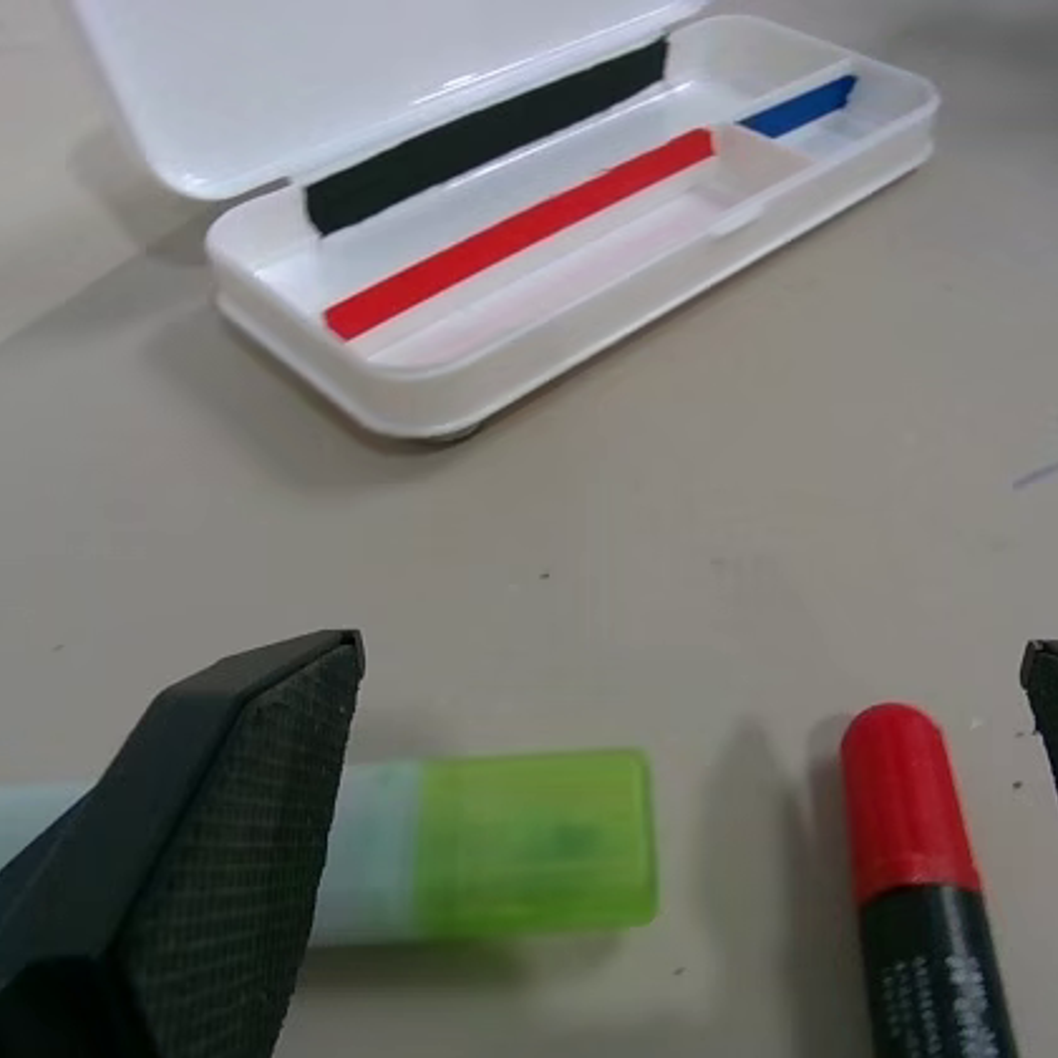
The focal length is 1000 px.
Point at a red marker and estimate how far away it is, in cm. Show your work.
Location: (933, 971)
Edges: (863, 970), (993, 952)
Size in the image = sqrt((993 - 863)**2 + (970 - 952)**2) = 131 px
Actual size ~ 1.7 cm
Depth = focal length * actual size / size in the image = 1000 * 1.7 / 131 = 13.0 cm
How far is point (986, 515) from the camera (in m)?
0.188
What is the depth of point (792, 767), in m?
0.160
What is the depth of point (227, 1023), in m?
0.069
